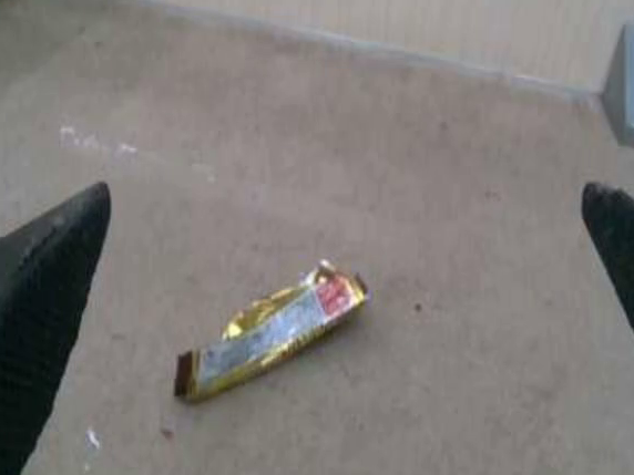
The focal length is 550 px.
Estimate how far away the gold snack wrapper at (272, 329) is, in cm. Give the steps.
True size ≈ 19.1 cm
Edges: (174, 394), (355, 275)
Size in pixels = √((355 - 174)² + (394 - 275)²) = 217 px
Distance = focal length × true size / size in pixels = 550 × 19.1 / 217 = 48.4 cm
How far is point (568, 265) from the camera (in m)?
0.633
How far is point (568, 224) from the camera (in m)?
0.693
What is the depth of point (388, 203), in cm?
69.6
